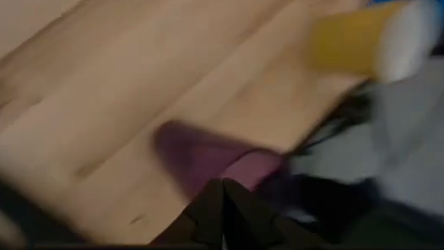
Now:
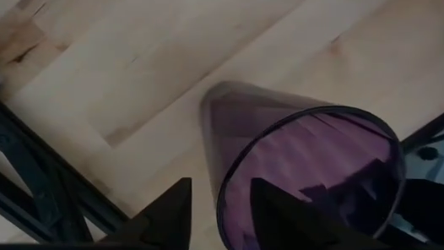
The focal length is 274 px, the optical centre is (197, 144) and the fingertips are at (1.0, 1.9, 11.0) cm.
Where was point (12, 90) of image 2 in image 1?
out of view
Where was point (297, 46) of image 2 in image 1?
[217, 94]
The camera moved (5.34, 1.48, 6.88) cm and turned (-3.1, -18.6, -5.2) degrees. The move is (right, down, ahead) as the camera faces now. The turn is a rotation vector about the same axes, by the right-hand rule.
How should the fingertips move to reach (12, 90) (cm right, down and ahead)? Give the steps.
In image 1: out of view, so can't triangulate
Estimated depth ≈ 24.2 cm
Right of the camera ≈ -16.6 cm
Down from the camera ≈ -4.8 cm
Offset = (right, down, depth) - fingertips = (-16.6, -4.8, 24.2) - (1.0, 1.9, 11.0) = (-17.6, -6.7, 13.2) cm
Between the fingers? no
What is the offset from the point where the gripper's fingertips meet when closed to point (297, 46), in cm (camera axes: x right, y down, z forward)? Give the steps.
In image 1: (217, 94)
Lens distortion: small
Corrected for the turn = (217, 94) rotated by (3.1, 18.6, 5.2) degrees = (319, 80)
Parallax in y = 80 - 46 = 34 px
Pixels from centre = 80 - 144 = -64 px
Depth = (focal length × move down - pixels from centre × move ahead) / parallax = (274 × 1.48 - (-64) × 6.88) / 34 = (405.52 - (-440.32)) / 34 = 845.84 / 34 = 24.9 cm
Right of the camera = (x - centre x) × depth / focal length = (297 - 197) × 24.9 / 274 = 9.1 cm
Down from the camera = (y - centre y) × depth / focal length = (46 - 144) × 24.9 / 274 = -8.9 cm
Offset = (right, down, depth) - fingertips = (9.1, -8.9, 24.9) - (1.0, 1.9, 11.0) = (8.1, -10.8, 13.9) cm
Between the fingers? no
